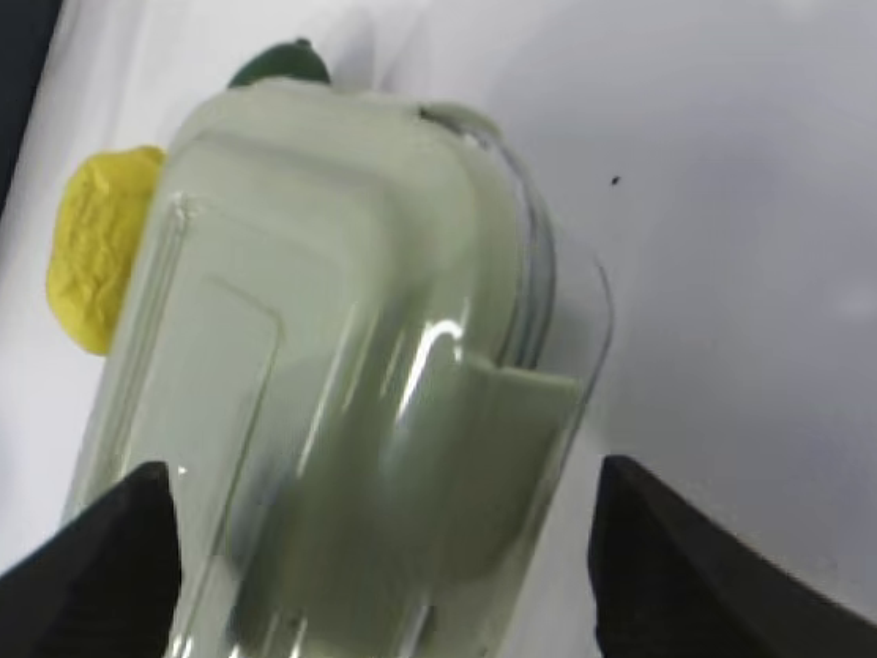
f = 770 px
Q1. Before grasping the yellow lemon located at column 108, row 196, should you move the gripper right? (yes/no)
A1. no

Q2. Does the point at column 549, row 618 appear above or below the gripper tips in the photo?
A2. below

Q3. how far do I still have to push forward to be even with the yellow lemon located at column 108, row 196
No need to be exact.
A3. roughly 13 centimeters

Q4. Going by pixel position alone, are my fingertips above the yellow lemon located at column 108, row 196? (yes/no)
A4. no

